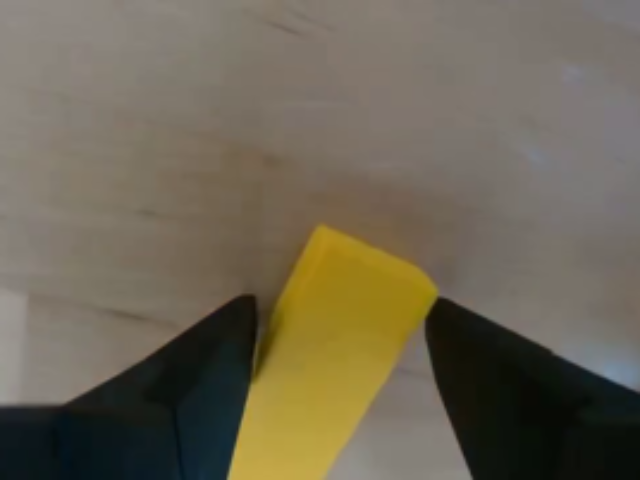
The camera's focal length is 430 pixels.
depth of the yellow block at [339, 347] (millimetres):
97
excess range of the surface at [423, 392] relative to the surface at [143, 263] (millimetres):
21
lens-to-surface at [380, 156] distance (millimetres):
100
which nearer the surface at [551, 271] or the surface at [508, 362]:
surface at [508, 362]
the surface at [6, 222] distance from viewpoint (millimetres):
96
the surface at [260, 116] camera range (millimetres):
94
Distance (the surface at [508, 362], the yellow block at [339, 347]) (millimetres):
38
